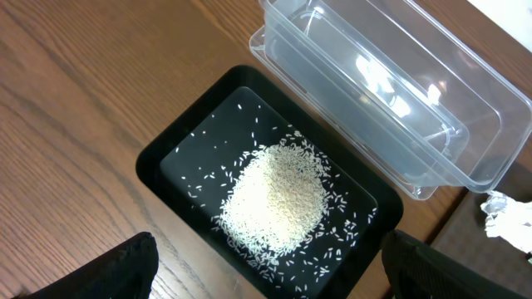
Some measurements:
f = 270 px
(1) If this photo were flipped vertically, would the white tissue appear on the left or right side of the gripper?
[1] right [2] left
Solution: 1
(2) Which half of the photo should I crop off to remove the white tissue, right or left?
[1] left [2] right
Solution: 2
